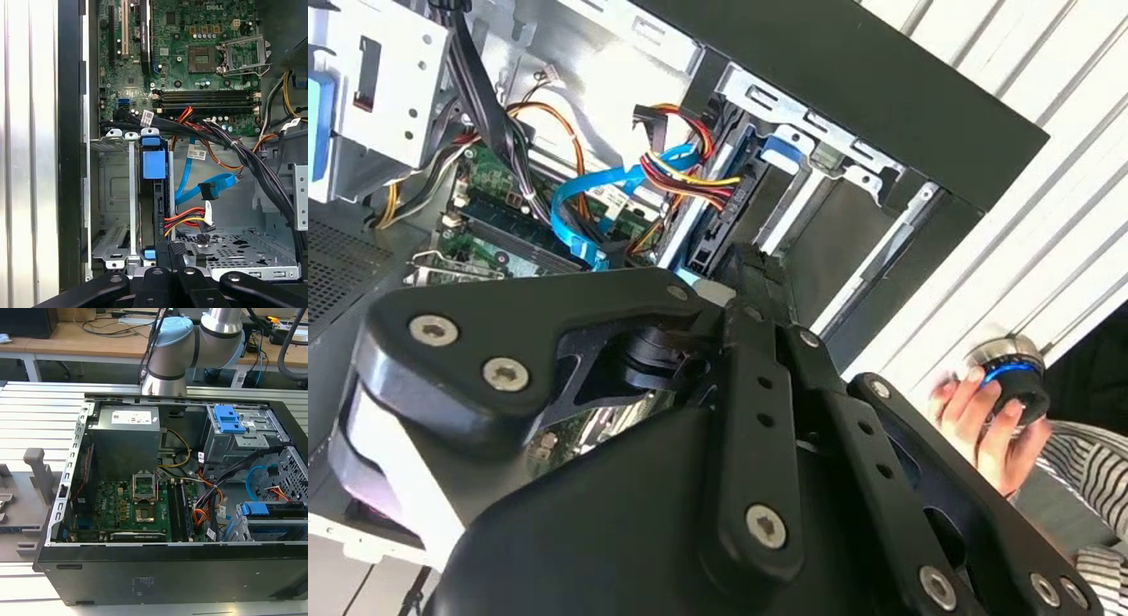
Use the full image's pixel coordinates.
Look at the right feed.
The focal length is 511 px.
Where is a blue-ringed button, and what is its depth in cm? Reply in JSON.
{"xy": [1011, 374], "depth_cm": 43.9}
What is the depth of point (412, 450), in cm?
6.4
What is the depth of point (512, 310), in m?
0.082
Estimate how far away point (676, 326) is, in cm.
11.2
